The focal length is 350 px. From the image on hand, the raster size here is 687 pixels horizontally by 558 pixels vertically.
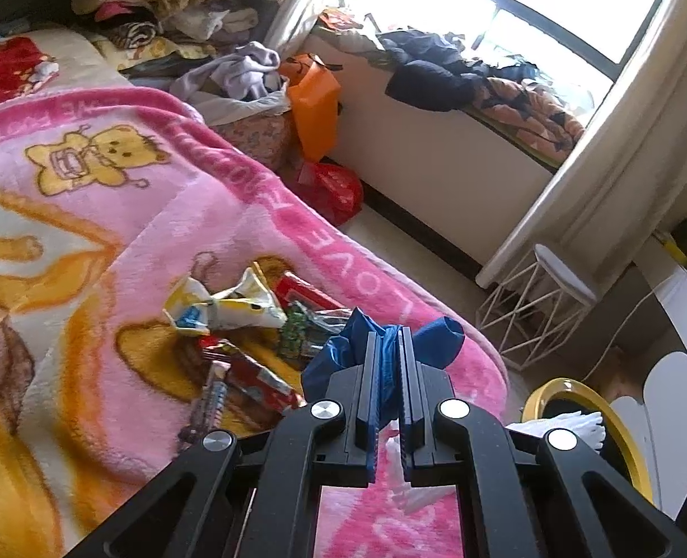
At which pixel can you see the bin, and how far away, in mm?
[545, 392], 337 mm

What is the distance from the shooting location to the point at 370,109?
4.911ft

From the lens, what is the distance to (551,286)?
1.087 meters

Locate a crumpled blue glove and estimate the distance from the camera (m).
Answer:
(440, 338), 0.134 m

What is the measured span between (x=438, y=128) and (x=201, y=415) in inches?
58.81

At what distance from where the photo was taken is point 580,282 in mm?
1000

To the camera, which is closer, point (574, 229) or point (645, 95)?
point (645, 95)

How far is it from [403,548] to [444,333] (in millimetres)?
182

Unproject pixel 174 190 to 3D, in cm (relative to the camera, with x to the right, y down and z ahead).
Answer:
(-20.9, -10.5, 37.8)

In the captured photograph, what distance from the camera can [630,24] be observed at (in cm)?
109.3

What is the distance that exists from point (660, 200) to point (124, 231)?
5.349 ft

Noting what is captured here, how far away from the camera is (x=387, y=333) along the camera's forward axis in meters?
0.129

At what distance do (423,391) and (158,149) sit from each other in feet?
1.638

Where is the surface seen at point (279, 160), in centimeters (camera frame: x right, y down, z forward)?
(-29.5, -52.3, 146.9)

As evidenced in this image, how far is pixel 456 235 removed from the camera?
5.111 feet

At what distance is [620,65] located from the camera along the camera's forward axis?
1.262 metres

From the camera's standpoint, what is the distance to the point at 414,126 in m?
1.432

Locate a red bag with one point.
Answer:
[332, 184]

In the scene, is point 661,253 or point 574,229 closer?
point 661,253

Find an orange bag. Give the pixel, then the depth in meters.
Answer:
(315, 102), 1.304 meters

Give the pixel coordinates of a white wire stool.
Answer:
(540, 304)

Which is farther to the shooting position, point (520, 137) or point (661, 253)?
point (520, 137)

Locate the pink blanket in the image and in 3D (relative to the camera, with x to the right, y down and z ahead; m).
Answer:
(187,184), at (-0.191, -0.110, 0.376)
